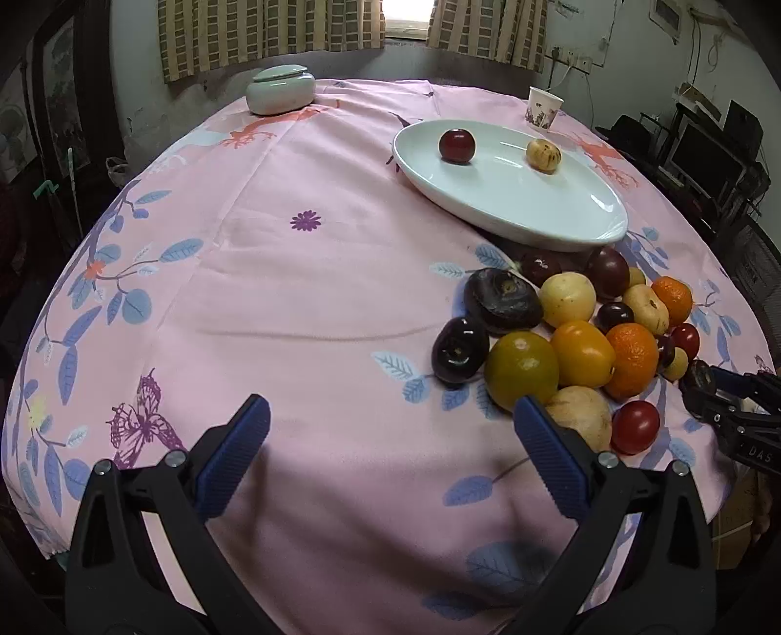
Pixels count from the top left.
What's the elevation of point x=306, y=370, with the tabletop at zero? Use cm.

0.0 cm

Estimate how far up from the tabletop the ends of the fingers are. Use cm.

1.6 cm

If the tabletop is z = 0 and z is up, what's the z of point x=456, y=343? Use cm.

2.5 cm

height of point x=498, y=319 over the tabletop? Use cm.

1.6 cm

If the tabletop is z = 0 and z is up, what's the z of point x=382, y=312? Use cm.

0.0 cm

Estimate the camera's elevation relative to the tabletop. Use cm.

14.1 cm

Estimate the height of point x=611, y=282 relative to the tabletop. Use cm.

2.3 cm

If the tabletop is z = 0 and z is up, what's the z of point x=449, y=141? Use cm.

3.0 cm

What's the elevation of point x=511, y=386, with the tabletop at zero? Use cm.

2.6 cm

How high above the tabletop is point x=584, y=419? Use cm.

3.2 cm

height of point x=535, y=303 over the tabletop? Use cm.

2.1 cm

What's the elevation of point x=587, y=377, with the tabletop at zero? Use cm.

3.1 cm

